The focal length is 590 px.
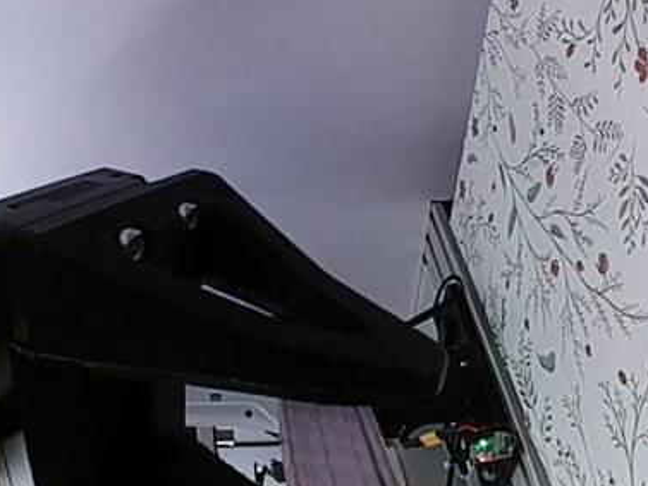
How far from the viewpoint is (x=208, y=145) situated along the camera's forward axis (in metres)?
0.571

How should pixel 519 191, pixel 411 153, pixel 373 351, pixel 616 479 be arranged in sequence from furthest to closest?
pixel 411 153, pixel 519 191, pixel 616 479, pixel 373 351

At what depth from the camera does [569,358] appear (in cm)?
31.1

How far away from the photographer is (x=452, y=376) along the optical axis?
17.96 inches

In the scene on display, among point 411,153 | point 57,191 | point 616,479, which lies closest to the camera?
point 57,191

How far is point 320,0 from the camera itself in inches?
19.45

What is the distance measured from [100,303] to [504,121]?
377 mm

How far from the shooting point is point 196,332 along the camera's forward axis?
9.6cm

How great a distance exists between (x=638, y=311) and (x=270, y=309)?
194 mm

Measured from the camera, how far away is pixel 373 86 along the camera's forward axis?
544 millimetres

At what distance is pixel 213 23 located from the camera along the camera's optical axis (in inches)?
19.73

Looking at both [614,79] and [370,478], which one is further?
[614,79]

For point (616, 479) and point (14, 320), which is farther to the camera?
point (616, 479)

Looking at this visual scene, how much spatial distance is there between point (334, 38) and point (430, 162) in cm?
16.6

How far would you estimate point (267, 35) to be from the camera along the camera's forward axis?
511 millimetres

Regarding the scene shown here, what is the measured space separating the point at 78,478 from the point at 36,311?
54mm

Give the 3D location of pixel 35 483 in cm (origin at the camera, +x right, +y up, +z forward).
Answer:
(-6.3, -5.0, 10.8)

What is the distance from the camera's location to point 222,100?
54.6 centimetres

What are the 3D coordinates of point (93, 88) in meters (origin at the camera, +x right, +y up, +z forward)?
(-0.224, 0.149, 0.527)

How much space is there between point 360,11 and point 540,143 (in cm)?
23.2

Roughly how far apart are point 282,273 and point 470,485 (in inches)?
16.89

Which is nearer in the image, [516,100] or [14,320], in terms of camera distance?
[14,320]

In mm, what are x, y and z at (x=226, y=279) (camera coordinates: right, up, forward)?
(-23, -8, 137)
